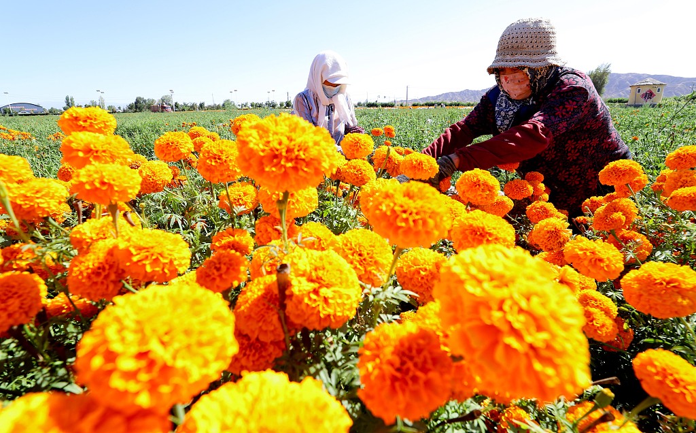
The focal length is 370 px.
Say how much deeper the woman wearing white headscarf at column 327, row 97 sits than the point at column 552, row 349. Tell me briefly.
By about 1.745 m.
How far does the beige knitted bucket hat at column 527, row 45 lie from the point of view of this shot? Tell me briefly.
1.371 m.
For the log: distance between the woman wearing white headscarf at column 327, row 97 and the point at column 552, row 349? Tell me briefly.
Best guess: 1.988 m.
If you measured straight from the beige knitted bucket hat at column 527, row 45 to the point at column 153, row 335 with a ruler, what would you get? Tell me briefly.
Roughly 1.503 m.
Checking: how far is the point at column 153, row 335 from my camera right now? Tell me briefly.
Somewhere near 0.444 m.
